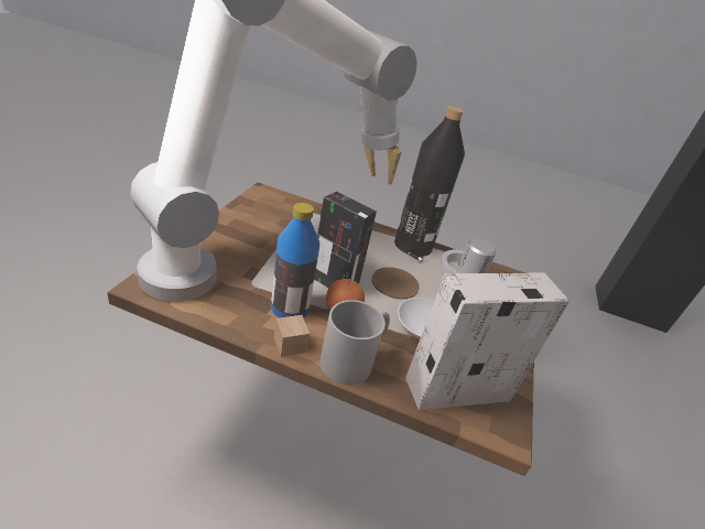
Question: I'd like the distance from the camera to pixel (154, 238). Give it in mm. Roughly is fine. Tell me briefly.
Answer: Somewhere near 735 millimetres.

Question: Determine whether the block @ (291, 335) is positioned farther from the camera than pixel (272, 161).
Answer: Nope.

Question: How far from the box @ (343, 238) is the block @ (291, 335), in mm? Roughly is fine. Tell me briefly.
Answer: Best guess: 197 millimetres.

